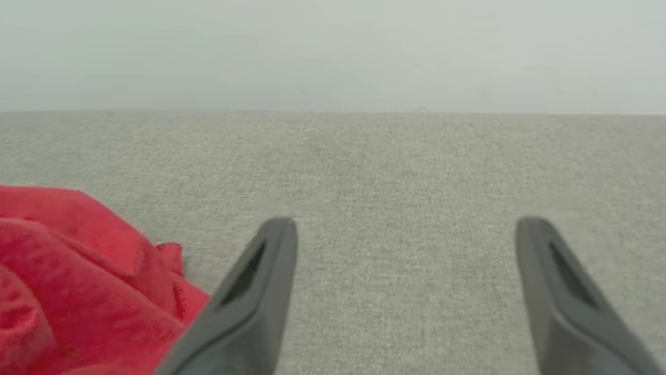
1. Estimate depth: the surface at 336,321. [cm] Roughly is fine. Leave out the unit.
26
2. Estimate depth: the surface at 154,219. [cm] Roughly is fine. Leave out the unit.
33
3. Estimate depth: the surface at 261,45. [cm] Roughly is fine. Leave out the unit.
61
4. Estimate depth: the surface at 306,324. [cm] Roughly is fine. Leave out the unit.
26
5. Estimate depth: the surface at 621,122. [cm] Roughly is fine. Leave out the unit.
42
